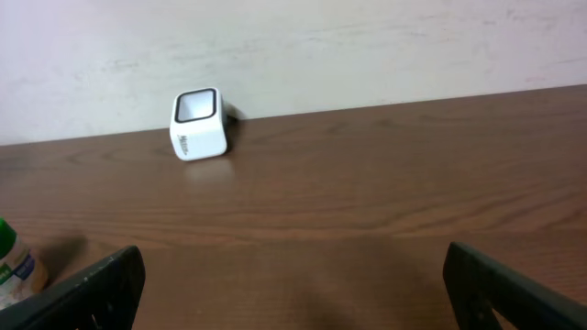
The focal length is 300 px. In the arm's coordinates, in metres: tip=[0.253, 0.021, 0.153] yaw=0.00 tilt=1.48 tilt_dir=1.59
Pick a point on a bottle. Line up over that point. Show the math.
Bottle: pixel (23, 270)
Spot straight below the gripper: below the picture
Offset right in the picture ≈ -0.305 m
Offset up in the picture ≈ 0.142 m
Picture right, in the arm's axes = (cos(yaw), sin(yaw)) = (cos(0.00), sin(0.00)) = (1.000, 0.000)
Picture up, in the arm's axes = (-sin(yaw), cos(yaw)) = (0.000, 1.000)
Move = offset right × picture right + offset up × picture up = -0.305 × (1.000, 0.000) + 0.142 × (0.000, 1.000) = (-0.305, 0.142) m
Goal = tip + move = (0.253, 0.021) + (-0.305, 0.142) = (-0.052, 0.163) m
Length of the move = √((-0.305)² + 0.142²) = 0.336 m
Lined up before moving (within 0.02 m)? 0.336 ≥ 0.02, so no
